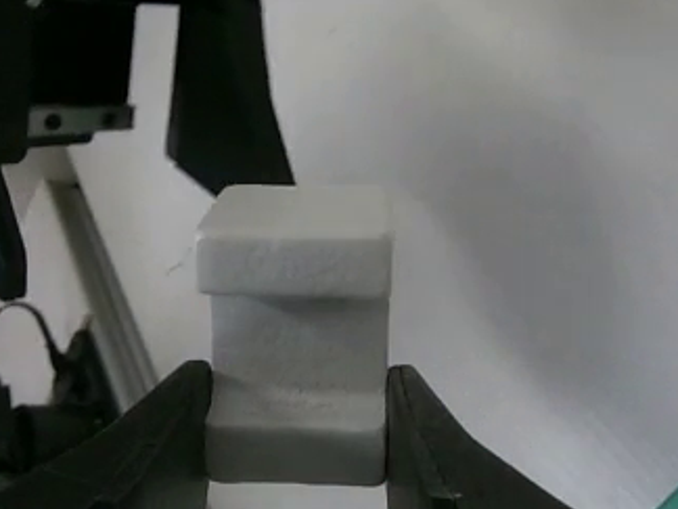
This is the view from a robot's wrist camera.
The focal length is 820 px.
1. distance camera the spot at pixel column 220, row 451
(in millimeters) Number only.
130
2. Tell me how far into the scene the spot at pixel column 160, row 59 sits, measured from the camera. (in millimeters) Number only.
651
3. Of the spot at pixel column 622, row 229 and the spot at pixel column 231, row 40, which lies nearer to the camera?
spot at pixel column 231, row 40
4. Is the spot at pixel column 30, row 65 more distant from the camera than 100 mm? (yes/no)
Yes
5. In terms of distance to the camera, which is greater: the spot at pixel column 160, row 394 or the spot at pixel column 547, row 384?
spot at pixel column 547, row 384
